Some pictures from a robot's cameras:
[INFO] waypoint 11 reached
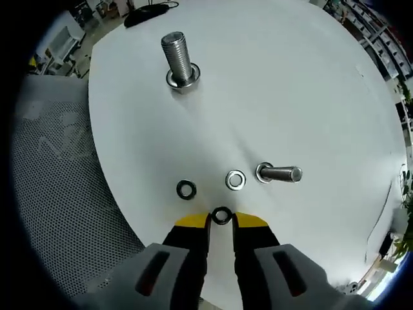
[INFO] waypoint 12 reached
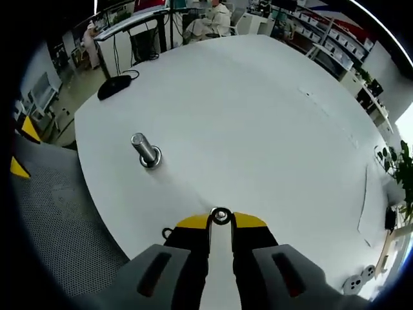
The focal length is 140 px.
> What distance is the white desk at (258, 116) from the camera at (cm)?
26.2 cm
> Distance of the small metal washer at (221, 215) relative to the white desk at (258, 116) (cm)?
21.3 cm
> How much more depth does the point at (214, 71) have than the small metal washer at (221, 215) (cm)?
20.5 cm
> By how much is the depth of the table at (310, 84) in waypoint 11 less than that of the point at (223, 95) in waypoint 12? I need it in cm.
14.1 cm
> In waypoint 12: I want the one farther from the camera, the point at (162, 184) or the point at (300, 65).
the point at (300, 65)
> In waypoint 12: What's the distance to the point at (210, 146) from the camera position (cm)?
22.3 cm
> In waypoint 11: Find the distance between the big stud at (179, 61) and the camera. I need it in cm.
9.4 cm
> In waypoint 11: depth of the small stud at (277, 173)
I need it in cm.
8.5 cm
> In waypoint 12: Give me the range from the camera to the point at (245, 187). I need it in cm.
19.9 cm
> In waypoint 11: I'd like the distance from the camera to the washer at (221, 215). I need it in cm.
12.2 cm
